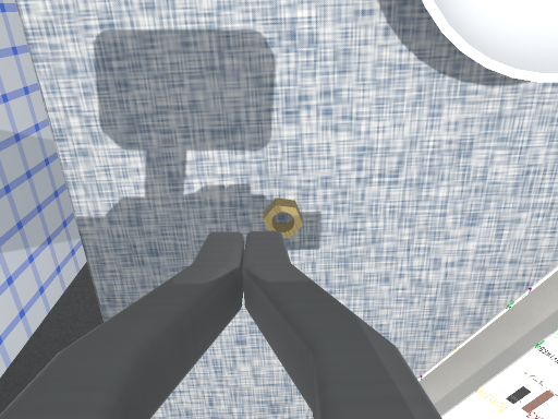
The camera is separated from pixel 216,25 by 17 centimeters.
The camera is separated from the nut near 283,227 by 21 centimeters.
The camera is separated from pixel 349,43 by 18 centimeters.
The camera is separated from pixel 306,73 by 18 centimeters.
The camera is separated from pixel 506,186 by 20 centimeters.
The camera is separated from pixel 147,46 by 18 centimeters.
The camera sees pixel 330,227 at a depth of 21 centimeters.
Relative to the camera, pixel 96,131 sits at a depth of 19 centimeters.
